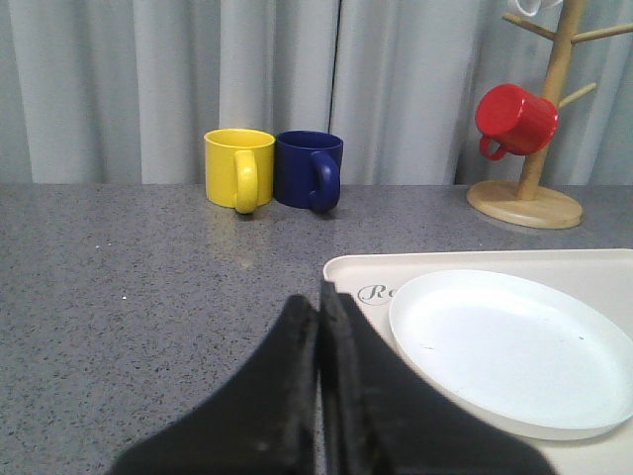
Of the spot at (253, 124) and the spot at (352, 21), the spot at (352, 21) is higher.
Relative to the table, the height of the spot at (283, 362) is eighteen centimetres.
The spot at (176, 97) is twelve centimetres above the table.
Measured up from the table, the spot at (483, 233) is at zero centimetres.
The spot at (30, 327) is zero centimetres above the table.
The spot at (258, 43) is nineteen centimetres above the table.
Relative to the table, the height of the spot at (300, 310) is eighteen centimetres.
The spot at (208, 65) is sixteen centimetres above the table.
